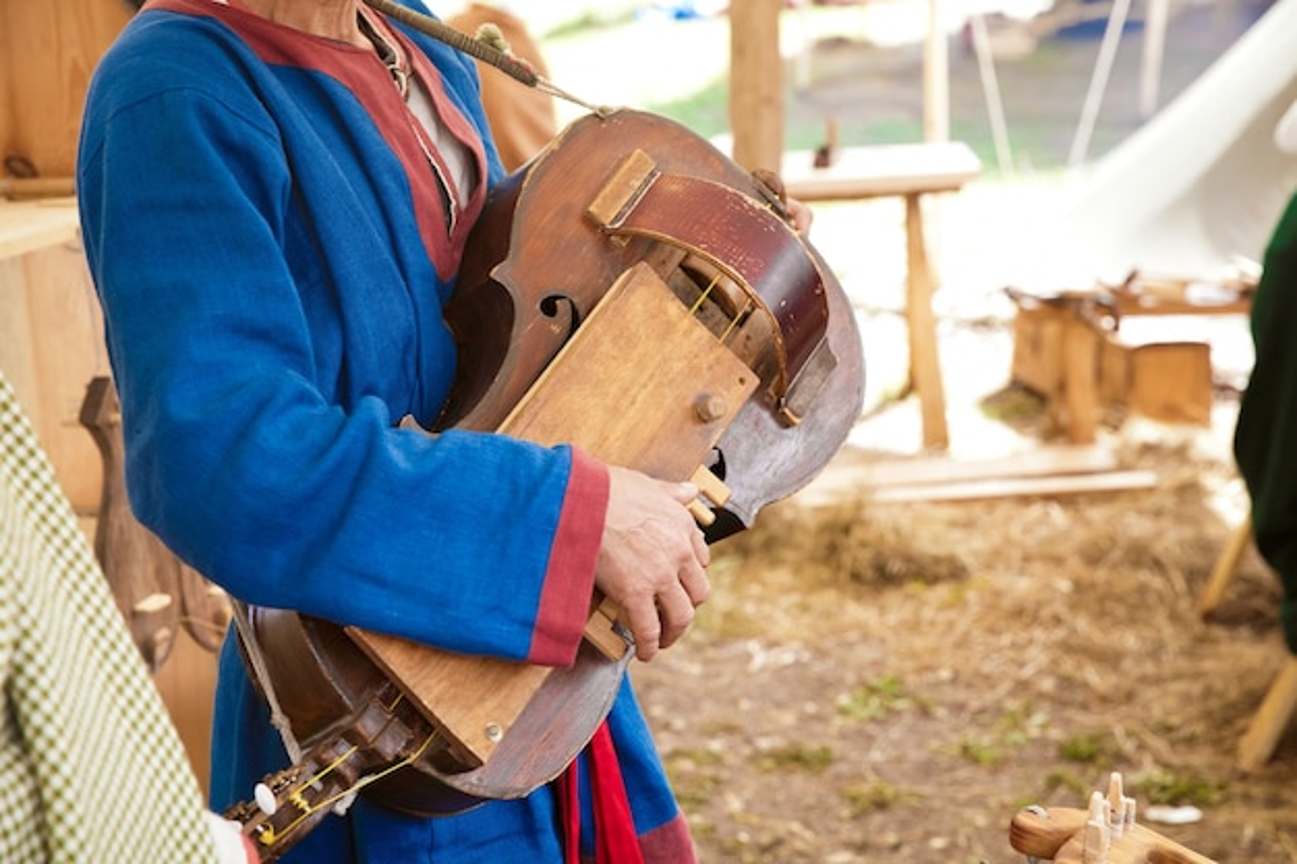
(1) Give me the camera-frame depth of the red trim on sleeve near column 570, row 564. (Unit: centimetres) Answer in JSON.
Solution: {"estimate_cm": 182.5}
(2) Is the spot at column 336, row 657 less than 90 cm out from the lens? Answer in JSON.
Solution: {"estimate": false}
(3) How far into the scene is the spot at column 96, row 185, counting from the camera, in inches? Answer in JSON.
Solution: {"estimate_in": 71.7}
